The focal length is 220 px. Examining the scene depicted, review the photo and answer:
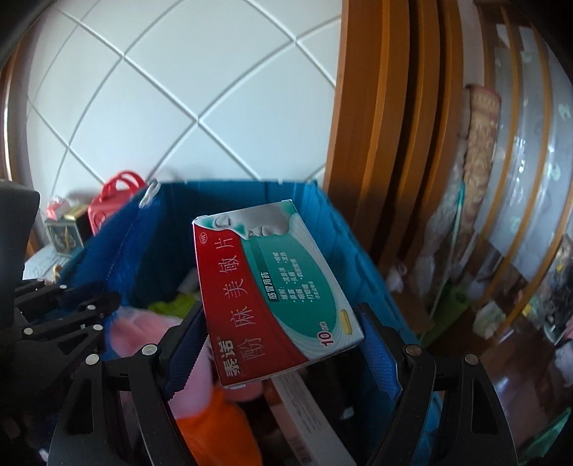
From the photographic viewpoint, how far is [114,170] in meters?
0.594

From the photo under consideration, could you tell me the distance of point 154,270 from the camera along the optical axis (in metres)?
0.409

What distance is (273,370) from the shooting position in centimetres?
8.3

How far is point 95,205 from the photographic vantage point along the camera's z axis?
500 millimetres

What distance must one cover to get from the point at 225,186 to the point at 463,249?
1.073 m

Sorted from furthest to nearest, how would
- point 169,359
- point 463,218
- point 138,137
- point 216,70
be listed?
1. point 463,218
2. point 138,137
3. point 216,70
4. point 169,359

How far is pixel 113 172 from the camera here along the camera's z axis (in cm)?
59.9

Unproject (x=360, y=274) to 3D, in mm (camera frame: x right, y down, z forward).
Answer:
(88, 35, 237)

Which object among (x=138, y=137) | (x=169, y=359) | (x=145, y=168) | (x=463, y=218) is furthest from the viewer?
(x=463, y=218)

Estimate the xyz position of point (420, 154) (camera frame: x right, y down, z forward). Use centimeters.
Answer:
(44.9, -29.1, 57.8)

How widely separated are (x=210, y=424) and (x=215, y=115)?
72.3 centimetres

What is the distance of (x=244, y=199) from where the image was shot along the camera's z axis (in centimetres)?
50.4

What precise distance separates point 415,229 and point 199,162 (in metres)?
0.830

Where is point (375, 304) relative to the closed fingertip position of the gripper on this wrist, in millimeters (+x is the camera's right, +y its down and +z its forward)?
(90, 23, 69)

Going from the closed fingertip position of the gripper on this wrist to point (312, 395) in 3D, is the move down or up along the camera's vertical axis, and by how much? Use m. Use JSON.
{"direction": "down", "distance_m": 0.101}

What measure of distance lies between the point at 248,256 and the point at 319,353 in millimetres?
65

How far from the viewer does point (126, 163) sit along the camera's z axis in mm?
595

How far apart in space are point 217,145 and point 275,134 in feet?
0.616

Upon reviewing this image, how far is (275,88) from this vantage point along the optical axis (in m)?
0.556

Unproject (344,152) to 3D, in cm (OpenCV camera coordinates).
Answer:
(18.1, -27.1, 59.7)

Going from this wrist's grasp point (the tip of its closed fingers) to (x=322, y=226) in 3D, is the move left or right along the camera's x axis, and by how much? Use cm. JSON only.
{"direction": "right", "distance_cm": 6.8}

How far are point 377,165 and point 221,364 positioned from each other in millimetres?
660

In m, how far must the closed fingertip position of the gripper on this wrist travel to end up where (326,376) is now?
0.114

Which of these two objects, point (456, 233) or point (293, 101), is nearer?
point (293, 101)

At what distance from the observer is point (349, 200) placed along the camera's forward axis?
2.265ft

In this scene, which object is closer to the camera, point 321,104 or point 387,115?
point 387,115
